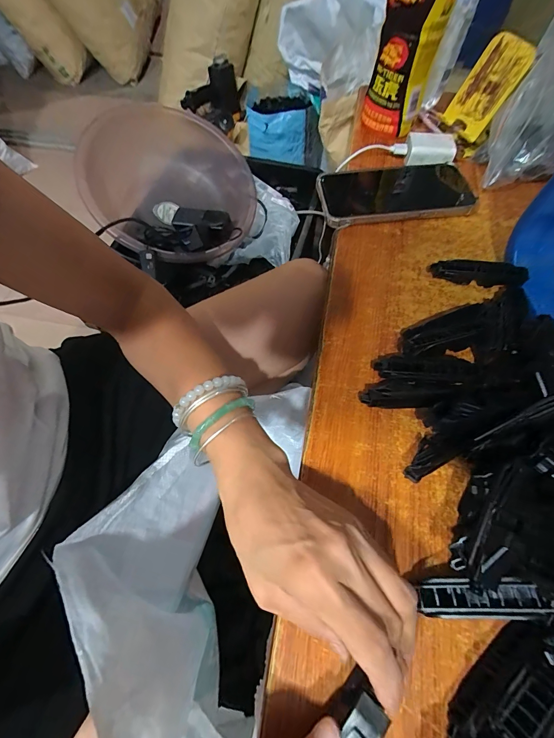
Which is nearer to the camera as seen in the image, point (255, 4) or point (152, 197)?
point (152, 197)

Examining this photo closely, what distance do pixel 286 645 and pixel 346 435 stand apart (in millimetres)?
138

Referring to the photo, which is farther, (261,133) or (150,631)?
(261,133)

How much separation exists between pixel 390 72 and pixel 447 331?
325 millimetres

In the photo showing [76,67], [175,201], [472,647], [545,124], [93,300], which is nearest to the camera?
[472,647]

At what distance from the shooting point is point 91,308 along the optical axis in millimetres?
266

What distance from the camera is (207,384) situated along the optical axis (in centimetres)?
24.2

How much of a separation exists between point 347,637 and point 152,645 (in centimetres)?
22.7

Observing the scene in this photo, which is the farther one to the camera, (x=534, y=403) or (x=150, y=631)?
(x=150, y=631)

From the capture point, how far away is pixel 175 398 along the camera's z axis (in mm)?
266

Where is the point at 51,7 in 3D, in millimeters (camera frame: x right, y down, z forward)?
(-1044, -1675, 1516)

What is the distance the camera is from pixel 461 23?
1.312ft

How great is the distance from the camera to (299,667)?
19.2cm

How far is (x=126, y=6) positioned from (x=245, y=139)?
126.1 cm

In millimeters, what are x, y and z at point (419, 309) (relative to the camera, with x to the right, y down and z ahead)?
(135, -56, 310)

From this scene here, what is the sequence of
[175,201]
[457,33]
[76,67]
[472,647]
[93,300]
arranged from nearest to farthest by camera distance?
[472,647] → [93,300] → [457,33] → [175,201] → [76,67]

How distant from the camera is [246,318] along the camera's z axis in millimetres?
351

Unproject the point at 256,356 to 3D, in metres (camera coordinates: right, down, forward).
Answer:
(-0.023, -0.014, 0.367)

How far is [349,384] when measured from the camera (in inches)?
10.83

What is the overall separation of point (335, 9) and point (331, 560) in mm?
1112

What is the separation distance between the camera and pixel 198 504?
1.341ft

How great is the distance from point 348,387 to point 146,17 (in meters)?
2.56

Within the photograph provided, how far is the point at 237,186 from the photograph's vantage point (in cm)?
84.4
